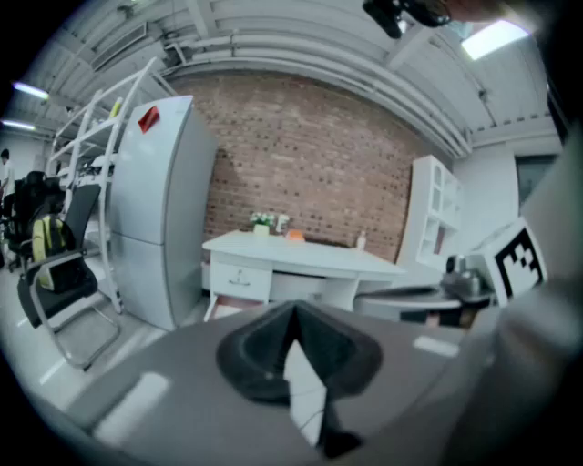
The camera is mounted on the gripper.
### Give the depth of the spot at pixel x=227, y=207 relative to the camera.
Its depth is about 44.4 inches.

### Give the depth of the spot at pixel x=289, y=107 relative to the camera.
Its depth is about 41.1 inches.

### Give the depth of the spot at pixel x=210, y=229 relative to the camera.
Its depth is about 44.7 inches.

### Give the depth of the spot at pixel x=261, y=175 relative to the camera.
Its depth is about 44.3 inches.

